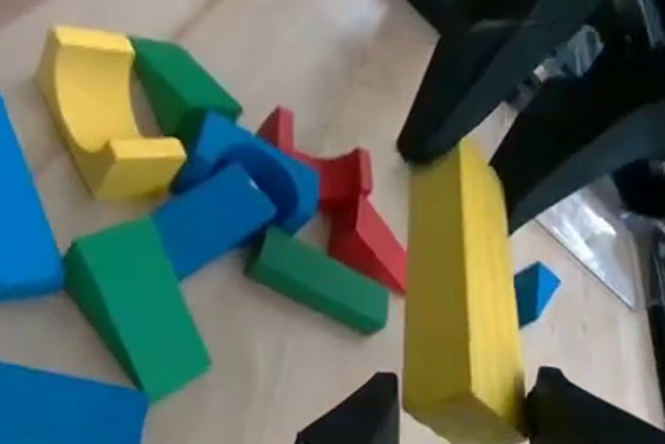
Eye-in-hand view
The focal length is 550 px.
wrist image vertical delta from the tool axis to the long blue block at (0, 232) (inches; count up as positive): 0.5
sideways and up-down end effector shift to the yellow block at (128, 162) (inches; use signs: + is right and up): (-4.6, 1.2)
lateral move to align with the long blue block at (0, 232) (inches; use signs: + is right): -5.7
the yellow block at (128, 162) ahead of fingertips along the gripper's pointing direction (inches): 4.5
